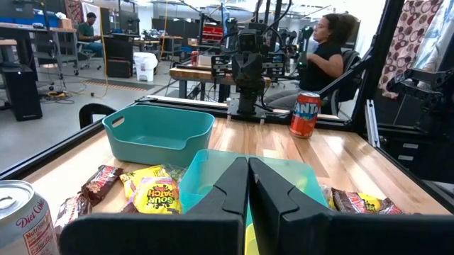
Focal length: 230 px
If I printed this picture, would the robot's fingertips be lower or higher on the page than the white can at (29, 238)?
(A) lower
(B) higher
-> (B) higher
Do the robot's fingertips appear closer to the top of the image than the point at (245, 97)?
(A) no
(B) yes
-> (A) no
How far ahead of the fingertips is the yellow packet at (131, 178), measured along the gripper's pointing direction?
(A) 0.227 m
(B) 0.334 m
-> (A) 0.227 m
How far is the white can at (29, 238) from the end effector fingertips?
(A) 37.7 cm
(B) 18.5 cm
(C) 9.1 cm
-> (B) 18.5 cm
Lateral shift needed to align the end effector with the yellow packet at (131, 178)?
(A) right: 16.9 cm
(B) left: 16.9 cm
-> (B) left: 16.9 cm
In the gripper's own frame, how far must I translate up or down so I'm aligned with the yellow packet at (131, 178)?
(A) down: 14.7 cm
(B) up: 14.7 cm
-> (A) down: 14.7 cm
